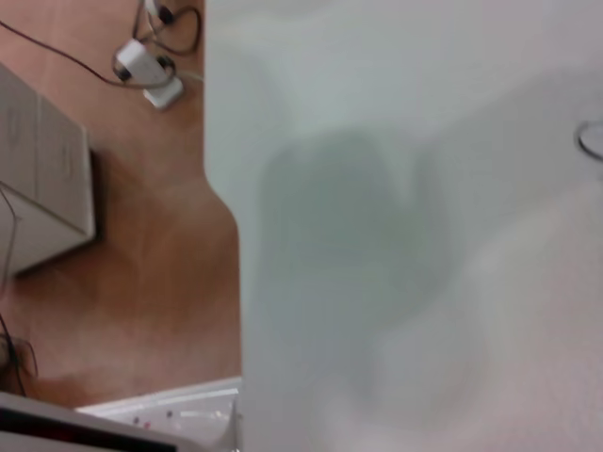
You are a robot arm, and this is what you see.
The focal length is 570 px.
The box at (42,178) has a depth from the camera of 4.3 ft.
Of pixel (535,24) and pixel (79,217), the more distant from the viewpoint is pixel (79,217).
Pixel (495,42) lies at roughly 1.2 ft from the camera.
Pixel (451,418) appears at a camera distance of 0.9 ft.
